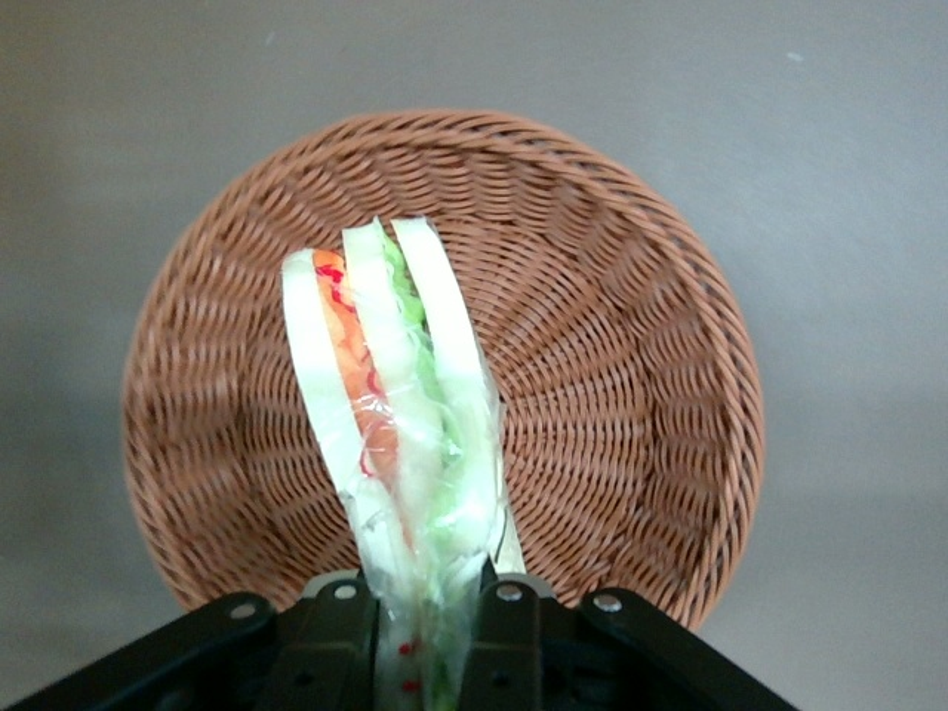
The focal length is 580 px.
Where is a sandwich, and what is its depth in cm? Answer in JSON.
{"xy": [397, 409], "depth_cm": 14.2}
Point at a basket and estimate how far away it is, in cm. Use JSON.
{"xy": [624, 400], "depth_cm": 29.3}
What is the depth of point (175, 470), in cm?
28.2
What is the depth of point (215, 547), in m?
0.290
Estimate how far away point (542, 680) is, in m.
0.087
